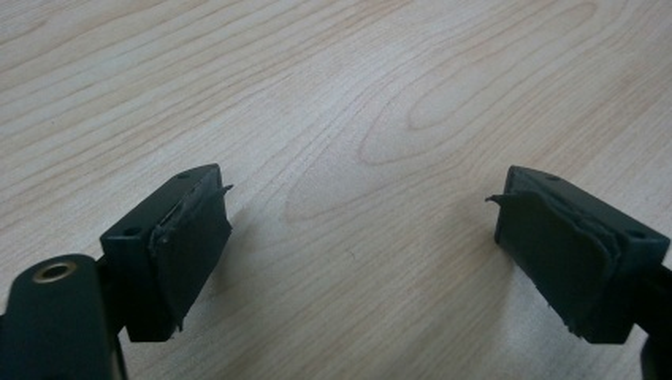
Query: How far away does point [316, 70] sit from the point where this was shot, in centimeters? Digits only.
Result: 14
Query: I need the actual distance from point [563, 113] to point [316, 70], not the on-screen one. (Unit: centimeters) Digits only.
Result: 10
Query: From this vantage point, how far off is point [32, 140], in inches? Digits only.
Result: 5
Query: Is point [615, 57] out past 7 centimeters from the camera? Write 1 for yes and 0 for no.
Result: 1
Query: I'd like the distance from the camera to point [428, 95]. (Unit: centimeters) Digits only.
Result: 14
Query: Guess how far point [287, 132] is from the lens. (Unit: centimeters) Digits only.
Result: 13
